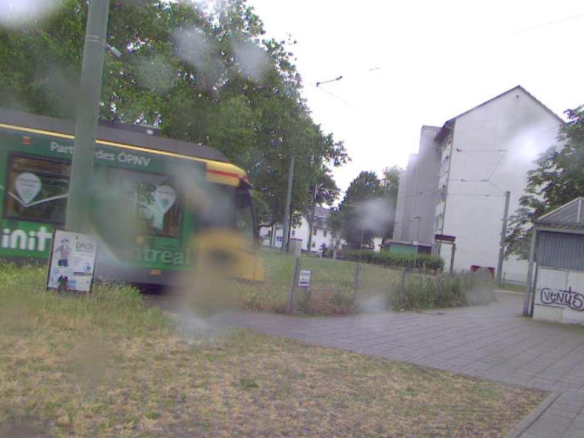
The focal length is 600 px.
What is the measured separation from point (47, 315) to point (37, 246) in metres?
4.12

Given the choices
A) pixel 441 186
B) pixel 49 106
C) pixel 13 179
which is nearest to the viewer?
pixel 13 179

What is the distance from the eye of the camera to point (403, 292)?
52.5 feet

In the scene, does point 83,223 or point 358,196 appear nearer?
point 83,223

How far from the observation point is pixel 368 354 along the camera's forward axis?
8.31 meters

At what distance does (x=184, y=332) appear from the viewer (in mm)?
8455

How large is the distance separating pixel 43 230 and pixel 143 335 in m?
5.16

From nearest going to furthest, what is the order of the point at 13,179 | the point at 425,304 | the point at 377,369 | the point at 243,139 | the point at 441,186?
the point at 377,369 → the point at 13,179 → the point at 425,304 → the point at 243,139 → the point at 441,186

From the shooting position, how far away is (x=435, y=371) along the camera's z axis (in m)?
7.52

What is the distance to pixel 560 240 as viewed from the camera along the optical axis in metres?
15.6

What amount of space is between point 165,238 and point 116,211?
1.11m

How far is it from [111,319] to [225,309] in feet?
12.2

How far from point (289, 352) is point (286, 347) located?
1.14 feet

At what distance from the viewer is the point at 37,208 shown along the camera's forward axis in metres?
12.1

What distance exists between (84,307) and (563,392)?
6.49 m

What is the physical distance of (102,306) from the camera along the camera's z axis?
30.2ft

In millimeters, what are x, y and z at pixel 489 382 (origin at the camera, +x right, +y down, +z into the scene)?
(2443, 1949, 7128)

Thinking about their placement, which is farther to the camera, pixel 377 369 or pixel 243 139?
pixel 243 139

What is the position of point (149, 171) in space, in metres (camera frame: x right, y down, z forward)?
(-2.93, -0.93, 12.80)

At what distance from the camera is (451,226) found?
177 feet

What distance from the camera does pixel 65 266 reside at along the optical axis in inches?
366

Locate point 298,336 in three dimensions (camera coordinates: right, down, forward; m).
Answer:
(0.12, 1.79, 9.38)

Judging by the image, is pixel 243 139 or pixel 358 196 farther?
pixel 358 196
